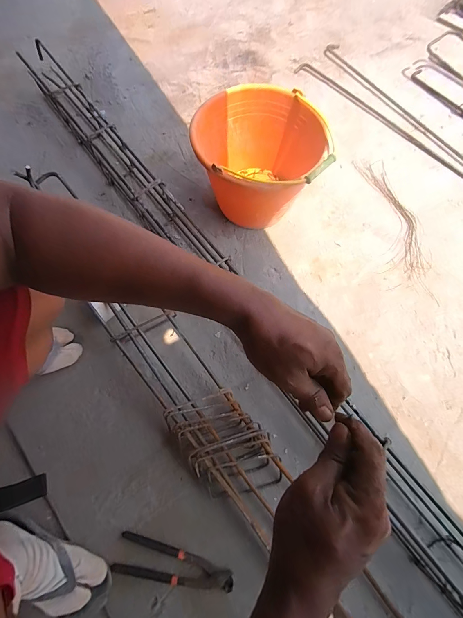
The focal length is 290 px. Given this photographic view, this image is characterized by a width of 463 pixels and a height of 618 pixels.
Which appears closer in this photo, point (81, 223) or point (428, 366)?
point (81, 223)

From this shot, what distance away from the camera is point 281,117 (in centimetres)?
74.3

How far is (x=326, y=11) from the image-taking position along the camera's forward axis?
1.214 meters

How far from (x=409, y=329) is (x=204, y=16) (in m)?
1.492

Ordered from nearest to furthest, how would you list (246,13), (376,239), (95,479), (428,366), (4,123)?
(95,479), (428,366), (376,239), (4,123), (246,13)

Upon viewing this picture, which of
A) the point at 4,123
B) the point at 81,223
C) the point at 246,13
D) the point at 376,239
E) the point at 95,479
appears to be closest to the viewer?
the point at 81,223

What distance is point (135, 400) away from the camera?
2.205 feet

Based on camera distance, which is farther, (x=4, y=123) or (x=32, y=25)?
(x=32, y=25)

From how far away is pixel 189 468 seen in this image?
0.611 meters

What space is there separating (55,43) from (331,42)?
1133 millimetres

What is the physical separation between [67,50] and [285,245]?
1243 mm

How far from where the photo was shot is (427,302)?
0.751 metres

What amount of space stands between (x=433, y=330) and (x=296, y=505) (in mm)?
698

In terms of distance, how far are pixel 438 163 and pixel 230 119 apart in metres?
0.685

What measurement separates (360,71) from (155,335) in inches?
48.50

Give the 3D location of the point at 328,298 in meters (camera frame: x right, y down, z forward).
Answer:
(0.257, -0.029, 0.758)

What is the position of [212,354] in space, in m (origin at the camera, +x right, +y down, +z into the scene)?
(-0.048, 0.112, 0.707)

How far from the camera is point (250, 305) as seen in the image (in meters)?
0.234

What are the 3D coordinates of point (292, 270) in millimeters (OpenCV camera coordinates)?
(166, -106, 780)

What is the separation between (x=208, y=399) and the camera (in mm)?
612

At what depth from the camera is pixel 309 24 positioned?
118.3 cm

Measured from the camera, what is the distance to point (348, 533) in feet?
0.633
